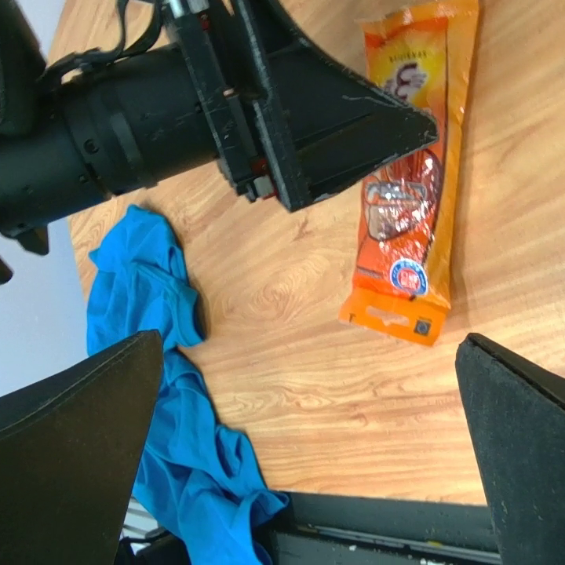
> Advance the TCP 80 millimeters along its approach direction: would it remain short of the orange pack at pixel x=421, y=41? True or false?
true
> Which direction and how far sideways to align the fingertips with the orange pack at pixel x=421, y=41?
59 millimeters right
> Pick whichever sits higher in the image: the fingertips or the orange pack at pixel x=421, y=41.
the orange pack at pixel x=421, y=41
